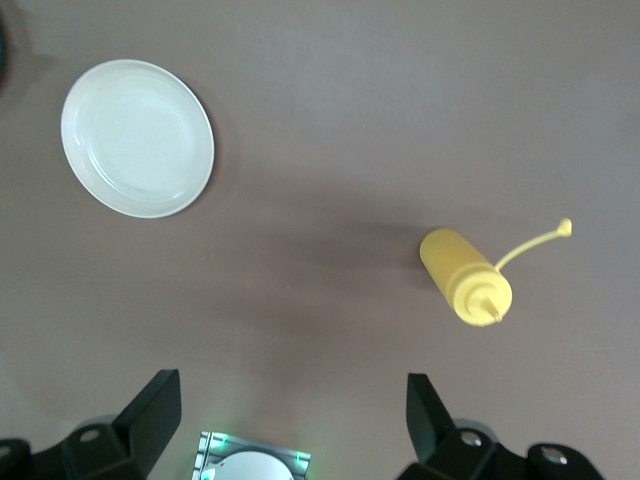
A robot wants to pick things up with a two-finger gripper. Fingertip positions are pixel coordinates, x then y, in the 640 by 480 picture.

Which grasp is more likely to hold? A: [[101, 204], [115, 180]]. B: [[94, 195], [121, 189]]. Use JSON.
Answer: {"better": "A", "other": "slips"}

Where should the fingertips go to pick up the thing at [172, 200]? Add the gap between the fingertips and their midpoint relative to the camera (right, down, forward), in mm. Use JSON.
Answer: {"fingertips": [[56, 101], [108, 122]], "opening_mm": 69, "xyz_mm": [-317, -172, 507]}

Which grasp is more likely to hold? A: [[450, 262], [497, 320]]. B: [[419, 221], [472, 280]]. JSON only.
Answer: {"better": "A", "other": "finger_hits_object"}

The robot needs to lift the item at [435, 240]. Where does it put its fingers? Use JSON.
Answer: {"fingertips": [[444, 313], [508, 266]]}

